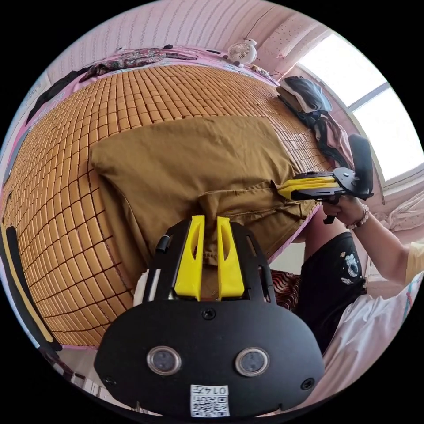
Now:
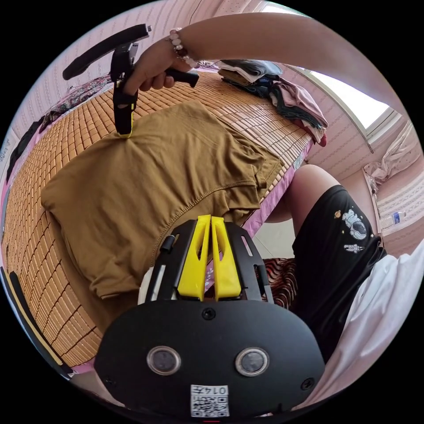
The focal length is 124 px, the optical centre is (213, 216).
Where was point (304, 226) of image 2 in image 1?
[316, 255]
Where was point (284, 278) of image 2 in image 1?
[291, 288]
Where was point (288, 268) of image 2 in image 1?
[295, 282]
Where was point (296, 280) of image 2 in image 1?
[299, 291]
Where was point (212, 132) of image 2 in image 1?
[275, 158]
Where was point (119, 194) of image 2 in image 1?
[203, 191]
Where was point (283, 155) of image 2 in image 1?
hidden
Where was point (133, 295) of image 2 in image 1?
hidden
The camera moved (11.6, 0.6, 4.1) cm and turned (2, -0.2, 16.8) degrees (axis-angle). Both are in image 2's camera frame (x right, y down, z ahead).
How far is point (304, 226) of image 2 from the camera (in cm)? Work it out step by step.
Same point in image 1: (316, 255)
Lens distortion: too large to triangulate
Estimated depth ≈ 23.0 cm
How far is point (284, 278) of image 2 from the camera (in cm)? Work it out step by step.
Same point in image 1: (291, 288)
Lens distortion: too large to triangulate
Estimated depth ≈ 22.0 cm
